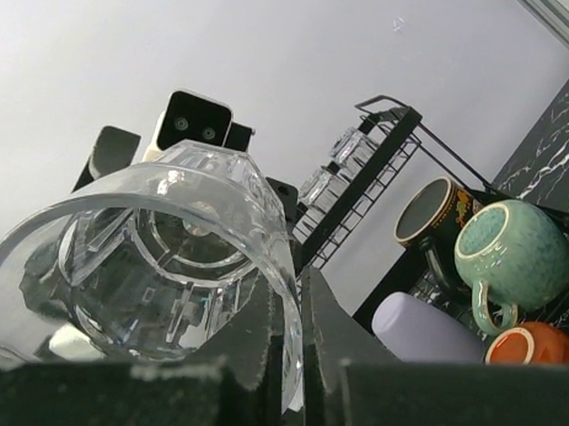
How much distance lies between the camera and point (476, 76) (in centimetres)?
82.9

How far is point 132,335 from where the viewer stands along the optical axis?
155 mm

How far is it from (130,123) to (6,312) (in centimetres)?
70.3

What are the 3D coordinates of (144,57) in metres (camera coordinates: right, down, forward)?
(-0.225, -0.251, 0.779)

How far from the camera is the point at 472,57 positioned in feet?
2.703

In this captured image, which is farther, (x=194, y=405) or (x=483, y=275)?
(x=483, y=275)

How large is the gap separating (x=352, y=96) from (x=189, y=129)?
21.77 inches

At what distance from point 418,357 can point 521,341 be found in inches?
5.27

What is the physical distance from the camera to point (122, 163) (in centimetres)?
25.2

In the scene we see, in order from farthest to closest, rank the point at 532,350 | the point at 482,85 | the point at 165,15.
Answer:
1. the point at 482,85
2. the point at 165,15
3. the point at 532,350

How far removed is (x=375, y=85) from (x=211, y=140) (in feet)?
1.861

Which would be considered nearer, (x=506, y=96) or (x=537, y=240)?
(x=537, y=240)

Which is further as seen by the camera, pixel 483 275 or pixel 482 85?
pixel 482 85

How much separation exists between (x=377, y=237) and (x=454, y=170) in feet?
0.590

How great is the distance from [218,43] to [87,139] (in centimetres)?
26.2

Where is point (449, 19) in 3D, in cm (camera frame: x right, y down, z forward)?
(28.2, -33.3, 81.2)

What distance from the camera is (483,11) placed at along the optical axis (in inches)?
32.13

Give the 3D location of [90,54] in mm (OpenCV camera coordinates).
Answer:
(-309, -252, 772)

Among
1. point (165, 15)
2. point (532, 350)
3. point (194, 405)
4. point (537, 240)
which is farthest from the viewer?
point (165, 15)

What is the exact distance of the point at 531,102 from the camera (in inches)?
32.86

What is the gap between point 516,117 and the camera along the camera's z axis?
33.00 inches

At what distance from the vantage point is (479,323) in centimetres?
45.7

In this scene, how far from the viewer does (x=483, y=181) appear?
1.930ft
